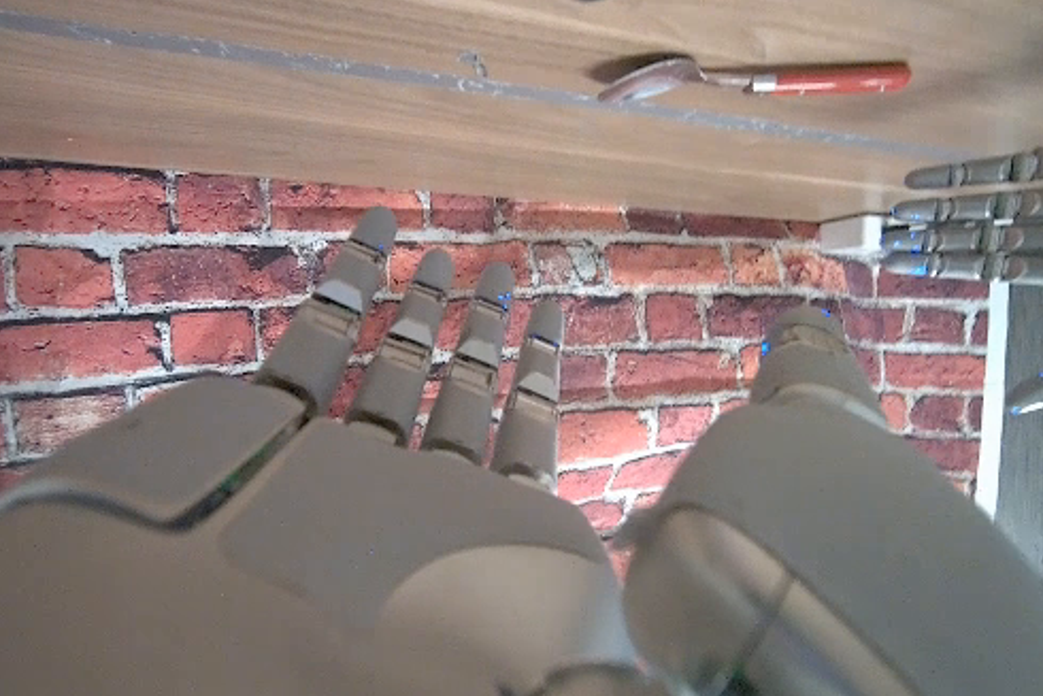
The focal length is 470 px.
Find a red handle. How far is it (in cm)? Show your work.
Location: (848, 77)
Opposite edges: (754, 81), (909, 77)
Span in the image = √((909 − 754)² + (81 − 77)²) = 155 px
Real span ≈ 9.5 cm
Depth = focal length × real span ÷ span in the image = 470 × 9.5 ÷ 155 = 28.8 cm
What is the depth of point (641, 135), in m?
0.401
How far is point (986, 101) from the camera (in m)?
0.347
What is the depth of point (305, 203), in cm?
56.1
